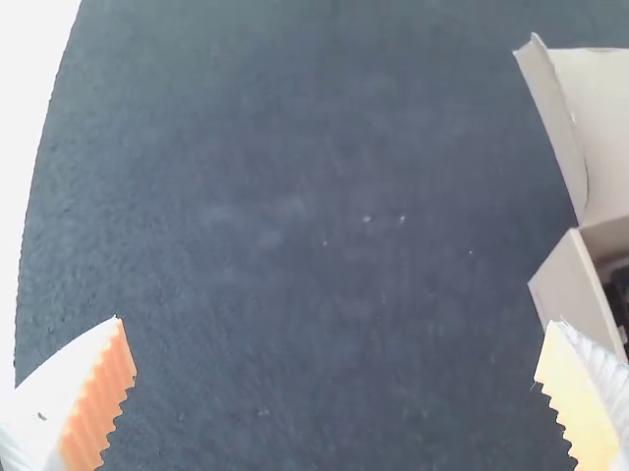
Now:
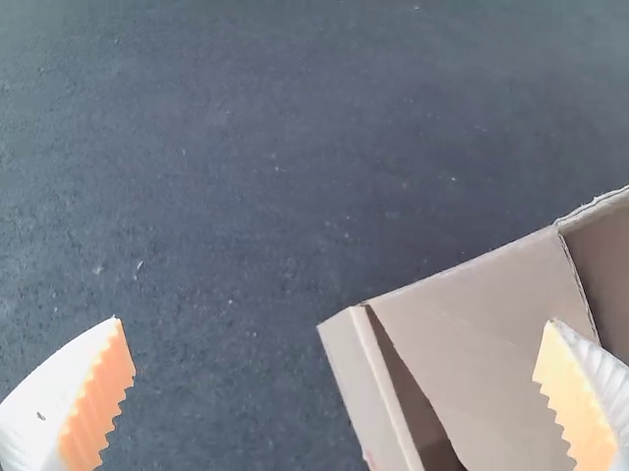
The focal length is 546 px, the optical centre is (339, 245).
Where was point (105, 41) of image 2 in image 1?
[362, 63]
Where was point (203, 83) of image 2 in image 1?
[445, 105]
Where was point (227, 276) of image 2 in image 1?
[468, 234]
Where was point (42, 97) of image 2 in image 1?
[311, 93]
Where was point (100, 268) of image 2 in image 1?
[368, 217]
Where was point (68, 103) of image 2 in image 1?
[335, 101]
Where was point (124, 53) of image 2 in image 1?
[380, 74]
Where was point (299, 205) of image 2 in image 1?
[518, 194]
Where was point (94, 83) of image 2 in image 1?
[358, 91]
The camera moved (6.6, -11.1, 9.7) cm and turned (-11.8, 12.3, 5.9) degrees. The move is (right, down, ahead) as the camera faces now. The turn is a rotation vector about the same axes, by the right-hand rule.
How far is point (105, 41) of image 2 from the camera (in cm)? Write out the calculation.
Same point in image 1: (362, 63)
Lens distortion: too large to triangulate
Depth by eye ~ 31.8 cm
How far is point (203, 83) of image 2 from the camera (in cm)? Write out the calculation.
Same point in image 1: (445, 105)
Lens distortion: too large to triangulate
Depth by eye ~ 32.1 cm
